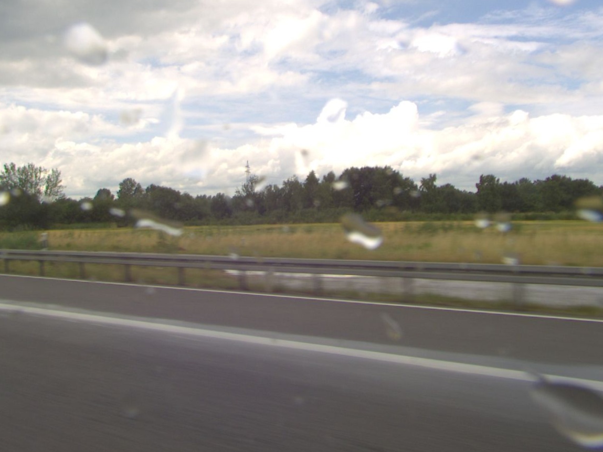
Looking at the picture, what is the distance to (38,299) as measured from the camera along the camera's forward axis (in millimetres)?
9862

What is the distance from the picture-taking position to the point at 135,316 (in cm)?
810

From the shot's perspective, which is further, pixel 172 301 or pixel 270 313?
pixel 172 301

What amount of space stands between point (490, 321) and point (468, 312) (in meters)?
0.86

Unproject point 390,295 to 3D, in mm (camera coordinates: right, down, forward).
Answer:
(1869, 1411, 11164)

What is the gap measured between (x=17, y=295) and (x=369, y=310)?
7277 millimetres

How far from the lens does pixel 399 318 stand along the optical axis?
826 cm

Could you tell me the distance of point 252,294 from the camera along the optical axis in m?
10.7

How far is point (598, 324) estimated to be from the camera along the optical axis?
7.94 meters

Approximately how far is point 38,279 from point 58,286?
2159 millimetres

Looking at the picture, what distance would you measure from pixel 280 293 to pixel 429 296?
10.1 feet

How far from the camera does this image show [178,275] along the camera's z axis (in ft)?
50.2

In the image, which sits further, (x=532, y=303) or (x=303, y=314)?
(x=532, y=303)

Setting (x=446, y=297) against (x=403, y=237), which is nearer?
(x=446, y=297)

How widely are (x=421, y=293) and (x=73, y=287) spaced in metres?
8.02

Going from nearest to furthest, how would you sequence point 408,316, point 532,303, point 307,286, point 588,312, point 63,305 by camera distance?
point 408,316, point 63,305, point 588,312, point 532,303, point 307,286

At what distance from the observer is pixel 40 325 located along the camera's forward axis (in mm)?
7325

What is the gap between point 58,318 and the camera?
7.82 metres

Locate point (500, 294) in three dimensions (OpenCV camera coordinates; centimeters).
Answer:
(400, 133, 1085)

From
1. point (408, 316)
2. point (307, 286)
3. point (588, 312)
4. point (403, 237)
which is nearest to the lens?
point (408, 316)

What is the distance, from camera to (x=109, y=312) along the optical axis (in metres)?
8.51

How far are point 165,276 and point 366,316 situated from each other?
7754 millimetres

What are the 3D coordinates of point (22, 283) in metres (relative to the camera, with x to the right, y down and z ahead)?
(-7.19, 1.42, 12.71)
